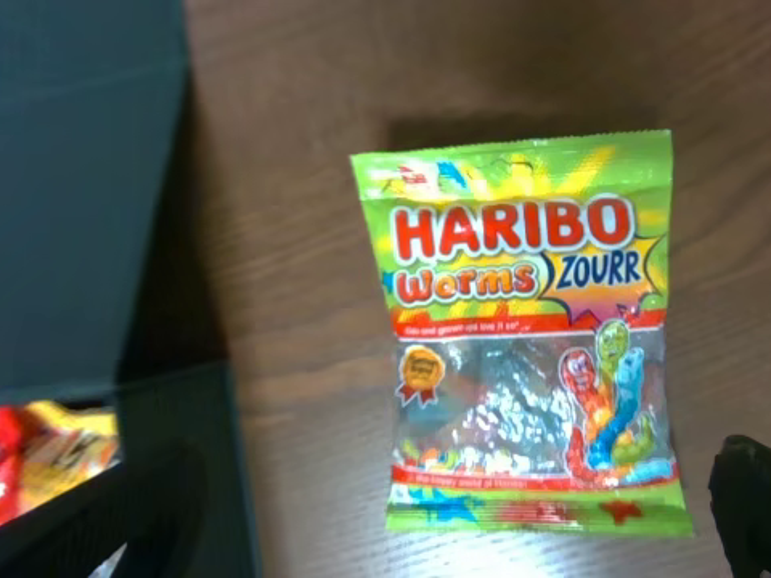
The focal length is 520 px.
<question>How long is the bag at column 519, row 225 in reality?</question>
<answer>17.5 centimetres.</answer>
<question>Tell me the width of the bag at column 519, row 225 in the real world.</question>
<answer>12.0 centimetres.</answer>
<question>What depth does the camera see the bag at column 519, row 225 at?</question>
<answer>23.1 centimetres.</answer>
